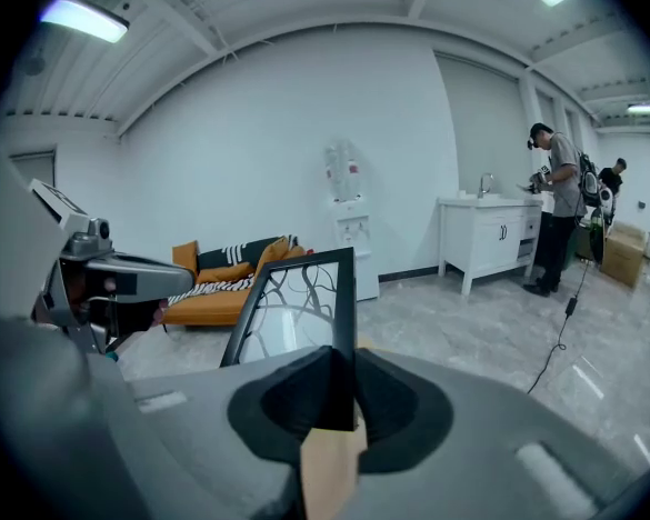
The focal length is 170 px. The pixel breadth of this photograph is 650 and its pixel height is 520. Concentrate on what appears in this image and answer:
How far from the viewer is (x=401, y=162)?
1392mm

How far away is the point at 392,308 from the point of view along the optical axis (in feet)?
4.461

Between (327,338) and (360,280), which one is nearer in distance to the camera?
(327,338)

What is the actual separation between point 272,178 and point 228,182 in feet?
1.659

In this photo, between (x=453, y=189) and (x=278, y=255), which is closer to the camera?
(x=278, y=255)

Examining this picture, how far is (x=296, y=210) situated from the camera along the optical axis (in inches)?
64.08

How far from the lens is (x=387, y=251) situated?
1.688 m

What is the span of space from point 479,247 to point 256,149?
2.236 metres

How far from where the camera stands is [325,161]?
129.3 cm

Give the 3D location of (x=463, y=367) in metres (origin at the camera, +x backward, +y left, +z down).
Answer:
(-0.683, -0.798, 0.619)

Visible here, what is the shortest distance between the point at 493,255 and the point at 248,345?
73.63 inches

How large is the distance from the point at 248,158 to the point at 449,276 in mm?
2485

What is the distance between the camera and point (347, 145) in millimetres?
1195

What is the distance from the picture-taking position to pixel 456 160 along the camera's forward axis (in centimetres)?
132.0

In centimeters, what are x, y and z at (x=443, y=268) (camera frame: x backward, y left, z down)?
(-164.1, -133.9, 8.3)

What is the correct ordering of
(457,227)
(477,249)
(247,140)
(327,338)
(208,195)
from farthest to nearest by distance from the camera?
(208,195)
(247,140)
(457,227)
(477,249)
(327,338)

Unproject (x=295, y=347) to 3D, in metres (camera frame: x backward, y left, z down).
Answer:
(-0.122, 0.024, 0.068)

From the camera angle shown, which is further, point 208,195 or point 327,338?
point 208,195

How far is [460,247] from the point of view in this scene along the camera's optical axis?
4.209 ft

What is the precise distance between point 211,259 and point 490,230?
2.837 m

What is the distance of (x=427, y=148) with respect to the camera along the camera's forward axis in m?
1.318

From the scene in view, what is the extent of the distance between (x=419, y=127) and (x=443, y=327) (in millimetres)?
1811

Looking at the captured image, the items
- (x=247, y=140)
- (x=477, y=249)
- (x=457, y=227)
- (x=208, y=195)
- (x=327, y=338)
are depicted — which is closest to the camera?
(x=327, y=338)
